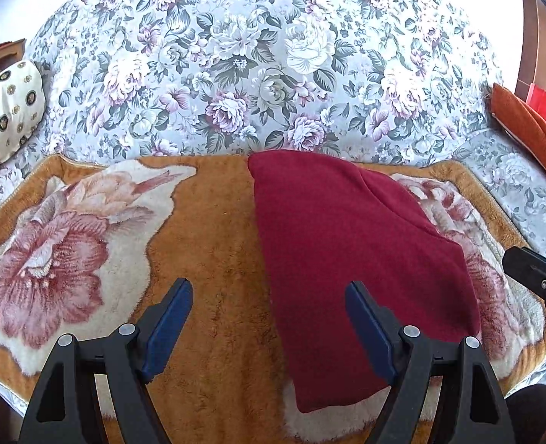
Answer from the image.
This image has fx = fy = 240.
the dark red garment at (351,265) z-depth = 16.8 cm
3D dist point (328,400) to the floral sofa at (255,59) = 50.1 cm
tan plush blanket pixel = (213,250)
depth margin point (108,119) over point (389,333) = 30.9 cm
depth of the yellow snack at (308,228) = Yellow snack not found
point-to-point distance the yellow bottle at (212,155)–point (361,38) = Can't see any yellow bottle
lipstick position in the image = Can't see any lipstick
